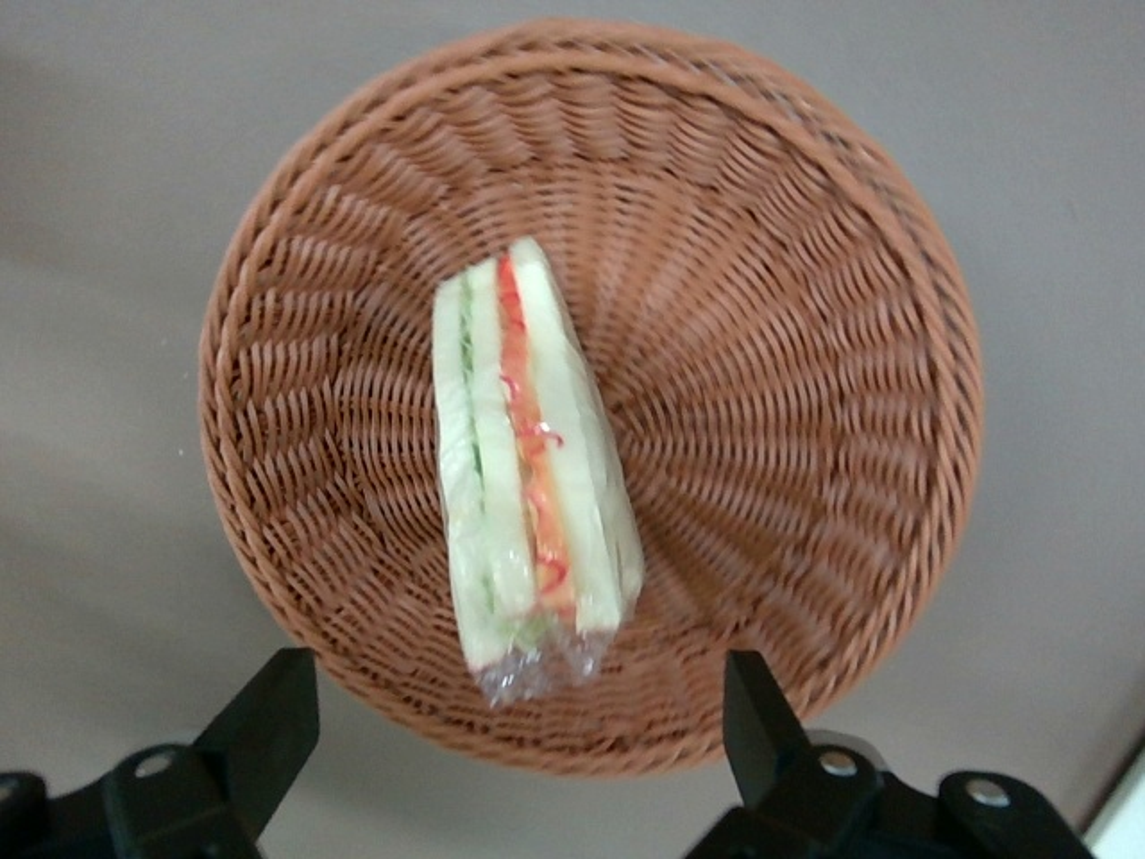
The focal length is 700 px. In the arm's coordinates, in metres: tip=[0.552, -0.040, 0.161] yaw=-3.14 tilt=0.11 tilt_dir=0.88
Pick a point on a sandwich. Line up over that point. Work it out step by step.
Sandwich: at (532, 475)
Where the gripper would land: (543, 588)
Error right in the picture: about -0.006 m
Error up in the picture: about 0.026 m
Picture right, in the arm's axes = (cos(yaw), sin(yaw)) = (cos(-3.14), sin(-3.14)) = (-1.000, -0.002)
Picture up, in the arm's axes = (-sin(yaw), cos(yaw)) = (0.002, -1.000)
Move = error right * picture right + error up * picture up = -0.006 * (-1.000, -0.002) + 0.026 * (0.002, -1.000) = (0.006, -0.026) m
Goal = tip + move = (0.552, -0.040) + (0.006, -0.026) = (0.558, -0.066) m
Distance to move = sqrt(0.006^2 + (-0.026)^2) = 0.027 m
Lined up to begin with (within 0.02 m)? 0.027 >= 0.02, so no
